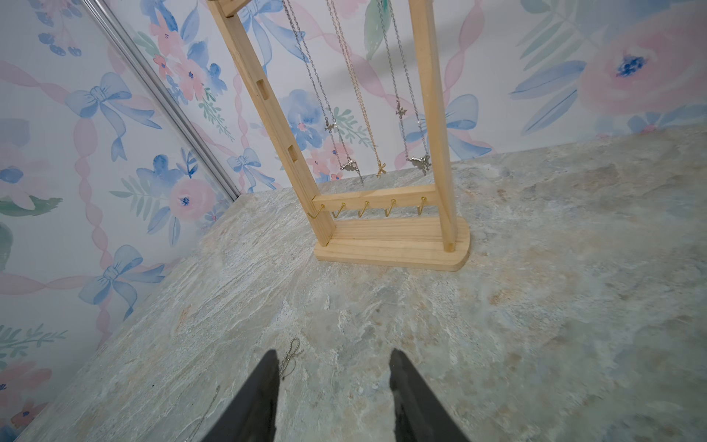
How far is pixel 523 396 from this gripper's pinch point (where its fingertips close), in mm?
221

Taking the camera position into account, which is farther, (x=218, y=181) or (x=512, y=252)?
(x=218, y=181)

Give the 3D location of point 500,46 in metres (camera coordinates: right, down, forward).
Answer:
(0.253, -0.251, 0.382)

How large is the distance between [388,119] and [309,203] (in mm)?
257

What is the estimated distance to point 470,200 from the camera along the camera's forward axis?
404 millimetres

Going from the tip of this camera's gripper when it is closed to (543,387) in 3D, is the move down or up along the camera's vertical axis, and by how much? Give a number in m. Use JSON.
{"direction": "down", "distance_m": 0.084}

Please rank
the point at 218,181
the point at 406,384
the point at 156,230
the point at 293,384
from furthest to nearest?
the point at 218,181 > the point at 156,230 > the point at 293,384 > the point at 406,384

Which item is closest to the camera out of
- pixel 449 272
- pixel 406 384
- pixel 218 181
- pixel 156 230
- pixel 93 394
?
pixel 406 384

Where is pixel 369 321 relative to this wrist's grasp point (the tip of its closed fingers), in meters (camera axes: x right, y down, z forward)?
(0.040, 0.072, 0.229)

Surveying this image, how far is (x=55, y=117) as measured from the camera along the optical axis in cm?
53.8

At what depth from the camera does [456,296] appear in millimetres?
302

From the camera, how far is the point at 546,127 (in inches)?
16.61

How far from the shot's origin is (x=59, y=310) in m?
0.534

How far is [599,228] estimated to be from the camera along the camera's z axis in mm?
291

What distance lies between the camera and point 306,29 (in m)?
0.470

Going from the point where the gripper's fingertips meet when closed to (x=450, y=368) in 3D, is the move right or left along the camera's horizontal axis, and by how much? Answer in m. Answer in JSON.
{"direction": "right", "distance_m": 0.114}

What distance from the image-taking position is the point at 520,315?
0.260 metres

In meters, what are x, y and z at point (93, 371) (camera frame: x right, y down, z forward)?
(-0.476, 0.273, 0.482)

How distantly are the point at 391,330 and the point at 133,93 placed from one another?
0.836m

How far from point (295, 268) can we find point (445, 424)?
41.7cm

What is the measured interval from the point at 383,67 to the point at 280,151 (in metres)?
0.264

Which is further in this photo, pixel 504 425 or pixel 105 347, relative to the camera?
pixel 105 347

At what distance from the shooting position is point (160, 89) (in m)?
0.692

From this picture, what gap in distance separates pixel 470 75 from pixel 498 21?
0.071m

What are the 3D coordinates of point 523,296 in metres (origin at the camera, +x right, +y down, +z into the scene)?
(0.205, 0.077, 0.272)

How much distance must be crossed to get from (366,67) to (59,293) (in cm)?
78.4

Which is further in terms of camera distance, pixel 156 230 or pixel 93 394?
pixel 156 230
